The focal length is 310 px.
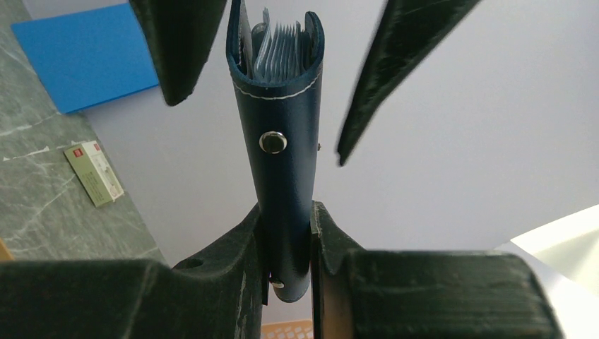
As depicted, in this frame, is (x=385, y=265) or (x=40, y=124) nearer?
(x=385, y=265)

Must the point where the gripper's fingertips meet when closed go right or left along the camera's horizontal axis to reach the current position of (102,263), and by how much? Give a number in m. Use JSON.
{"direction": "left", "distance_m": 0.016}

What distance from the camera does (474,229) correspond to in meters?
0.811

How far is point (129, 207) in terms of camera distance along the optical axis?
2.161 feet

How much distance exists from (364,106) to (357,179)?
2.150ft

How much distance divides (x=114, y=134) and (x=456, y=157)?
31.18 inches

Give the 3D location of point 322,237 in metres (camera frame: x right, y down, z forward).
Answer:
(0.005, 0.021, 0.093)

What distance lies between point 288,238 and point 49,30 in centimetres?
67.2

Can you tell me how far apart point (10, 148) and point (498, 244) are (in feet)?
3.442

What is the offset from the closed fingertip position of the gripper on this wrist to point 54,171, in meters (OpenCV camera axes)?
(-0.390, -0.013, 0.330)

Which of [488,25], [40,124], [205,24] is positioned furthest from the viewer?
[488,25]

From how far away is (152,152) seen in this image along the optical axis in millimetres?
673

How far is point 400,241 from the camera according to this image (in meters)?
0.786

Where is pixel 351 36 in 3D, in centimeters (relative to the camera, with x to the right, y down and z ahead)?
(10.3, -29.3, 67.8)

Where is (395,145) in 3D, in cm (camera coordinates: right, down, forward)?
(21.6, -5.3, 72.9)

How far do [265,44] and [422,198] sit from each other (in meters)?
0.756

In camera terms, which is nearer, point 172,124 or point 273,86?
point 273,86

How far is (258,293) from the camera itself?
0.294 feet

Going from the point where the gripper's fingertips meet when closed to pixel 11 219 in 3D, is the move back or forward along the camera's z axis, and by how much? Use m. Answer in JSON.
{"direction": "forward", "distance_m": 0.228}

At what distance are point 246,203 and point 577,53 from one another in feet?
2.906

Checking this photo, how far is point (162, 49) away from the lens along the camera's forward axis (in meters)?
0.105

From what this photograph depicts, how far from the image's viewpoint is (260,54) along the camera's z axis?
8.4cm

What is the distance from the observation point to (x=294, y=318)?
2.675 ft

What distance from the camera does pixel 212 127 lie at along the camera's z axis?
68.6 cm

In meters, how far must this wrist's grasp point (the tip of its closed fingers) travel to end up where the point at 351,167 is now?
0.586

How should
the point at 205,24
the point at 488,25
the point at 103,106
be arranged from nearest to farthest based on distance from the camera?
the point at 205,24, the point at 103,106, the point at 488,25

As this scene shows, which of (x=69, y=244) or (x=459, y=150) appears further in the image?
(x=459, y=150)
